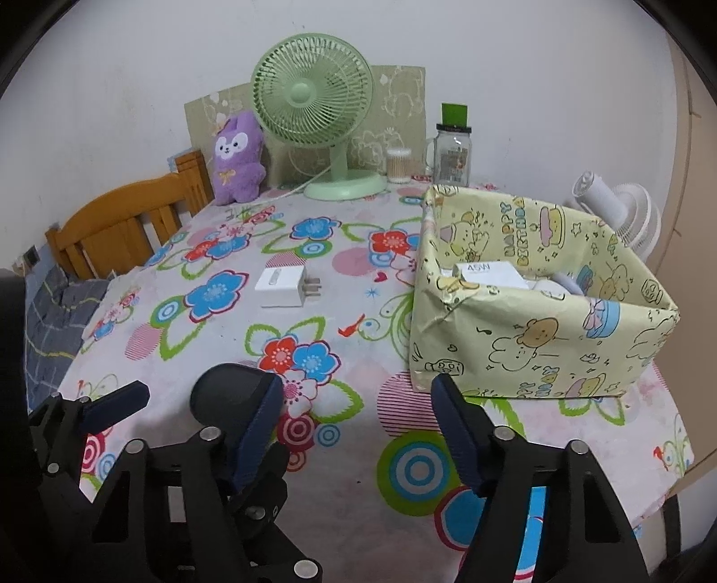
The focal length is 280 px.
Q: depth from camera for the table at (350, 485)
Give it in inches.
A: 5.6
Q: depth from camera for the paper-wrapped box at (538, 345)
Give it in inches.
A: 4.9
Q: depth from camera for the spot at (327, 326)
Give it in inches.
A: 9.6
Q: depth from camera for the spot at (364, 84)
Give it in inches.
A: 12.8
Q: depth from camera for the green fan at (314, 112)
Give it in inches.
A: 14.0
